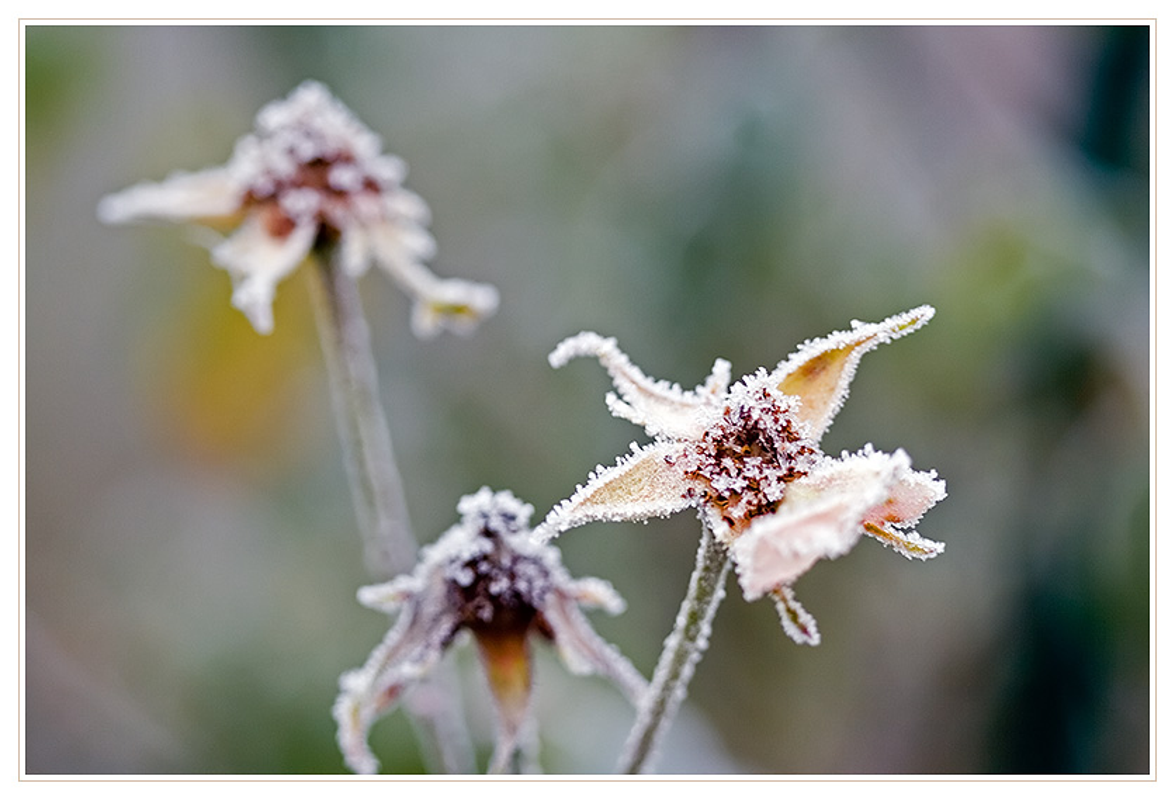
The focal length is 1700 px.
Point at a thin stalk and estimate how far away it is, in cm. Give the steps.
Position in the image: (382, 494)
Edge pixels: (319, 253), (450, 772)
Apparent size = sqrt((450 - 319)**2 + (772 - 253)**2) = 535 px
Actual size ~ 4.8 cm
Distance = focal length * actual size / apparent size = 1700 * 4.8 / 535 = 15.3 cm
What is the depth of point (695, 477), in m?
0.122
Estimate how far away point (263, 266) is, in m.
0.155
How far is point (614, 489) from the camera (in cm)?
12.1
